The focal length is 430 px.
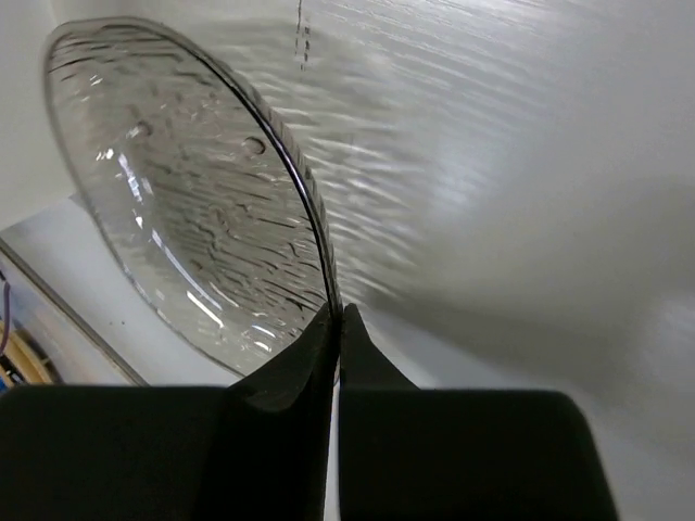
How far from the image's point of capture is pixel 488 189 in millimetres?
109

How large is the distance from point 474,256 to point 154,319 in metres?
0.257

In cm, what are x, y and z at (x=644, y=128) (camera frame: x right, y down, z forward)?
(5.7, -2.5, 8.3)

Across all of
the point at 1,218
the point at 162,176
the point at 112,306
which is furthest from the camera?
the point at 112,306

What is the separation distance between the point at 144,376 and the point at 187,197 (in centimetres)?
28.0

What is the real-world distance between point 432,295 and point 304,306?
54mm

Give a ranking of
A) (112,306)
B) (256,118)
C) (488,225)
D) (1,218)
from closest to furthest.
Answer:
(488,225), (256,118), (1,218), (112,306)

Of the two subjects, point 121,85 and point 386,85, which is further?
point 121,85

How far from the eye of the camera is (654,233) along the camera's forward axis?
90 millimetres

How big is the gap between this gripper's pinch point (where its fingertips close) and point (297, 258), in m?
0.027

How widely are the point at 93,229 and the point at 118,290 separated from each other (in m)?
0.051

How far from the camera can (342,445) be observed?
3.1 centimetres

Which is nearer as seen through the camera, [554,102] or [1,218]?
[554,102]

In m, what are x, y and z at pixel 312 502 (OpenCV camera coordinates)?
(-0.008, 0.043, 0.075)

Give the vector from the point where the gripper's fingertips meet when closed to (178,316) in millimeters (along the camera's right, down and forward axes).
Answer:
(-79, 9, 53)

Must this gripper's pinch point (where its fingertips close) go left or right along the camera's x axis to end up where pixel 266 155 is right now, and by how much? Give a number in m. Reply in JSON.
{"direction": "left", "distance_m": 0.025}

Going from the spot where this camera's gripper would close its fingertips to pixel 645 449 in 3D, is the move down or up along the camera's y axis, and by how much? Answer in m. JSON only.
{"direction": "down", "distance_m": 0.033}

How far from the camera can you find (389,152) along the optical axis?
0.402 feet

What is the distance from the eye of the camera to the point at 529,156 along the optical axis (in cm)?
9.9

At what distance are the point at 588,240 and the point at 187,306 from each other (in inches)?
6.65

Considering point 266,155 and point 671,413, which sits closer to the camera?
point 671,413

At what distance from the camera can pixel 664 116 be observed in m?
0.081

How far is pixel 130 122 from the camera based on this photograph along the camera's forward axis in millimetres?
166

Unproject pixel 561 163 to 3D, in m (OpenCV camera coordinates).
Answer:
(0.046, -0.021, 0.096)

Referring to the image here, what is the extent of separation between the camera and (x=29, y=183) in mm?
207

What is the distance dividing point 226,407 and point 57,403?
0.013 metres

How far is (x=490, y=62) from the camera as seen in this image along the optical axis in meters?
0.096
